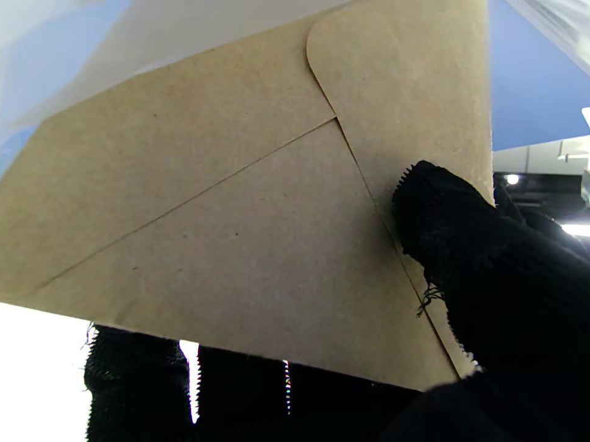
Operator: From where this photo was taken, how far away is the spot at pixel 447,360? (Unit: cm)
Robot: 9.7
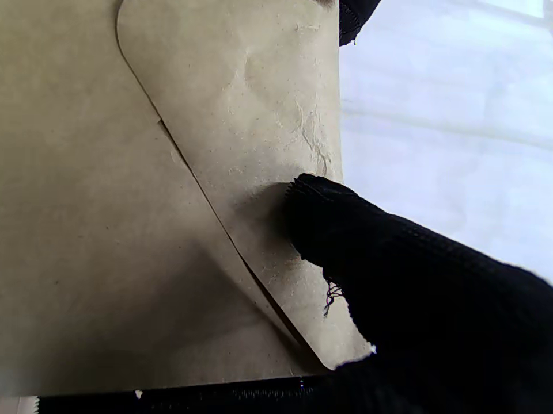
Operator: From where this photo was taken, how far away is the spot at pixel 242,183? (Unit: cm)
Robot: 10.6
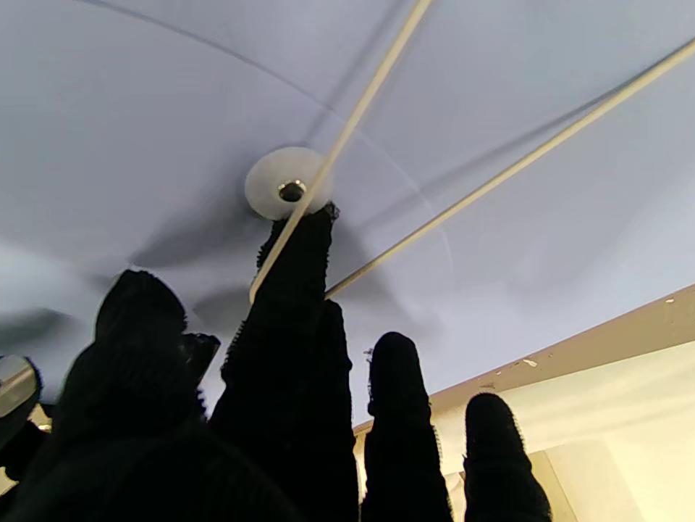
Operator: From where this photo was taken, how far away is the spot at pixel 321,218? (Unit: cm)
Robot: 11.8
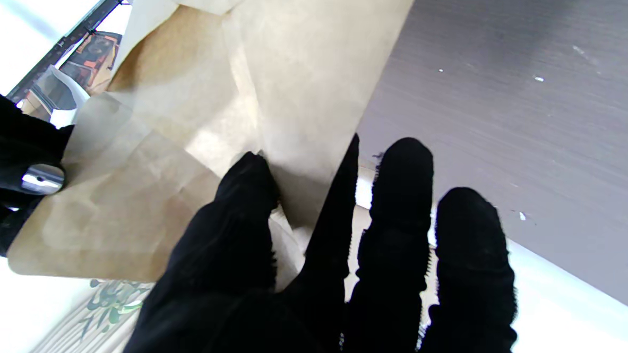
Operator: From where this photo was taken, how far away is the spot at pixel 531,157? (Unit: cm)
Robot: 24.6
